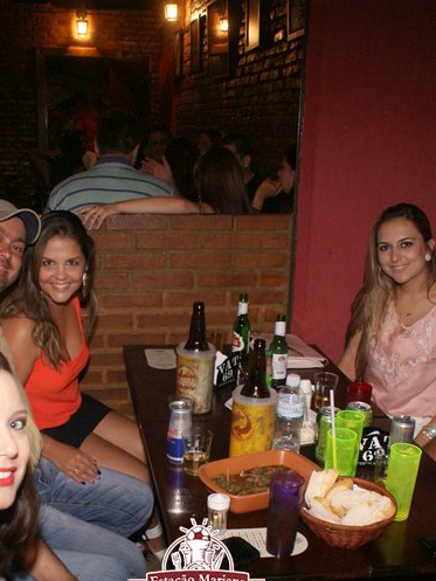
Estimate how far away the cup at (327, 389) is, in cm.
196.5
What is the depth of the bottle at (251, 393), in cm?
158.3
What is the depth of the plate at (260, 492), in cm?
150.7
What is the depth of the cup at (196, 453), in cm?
156.7
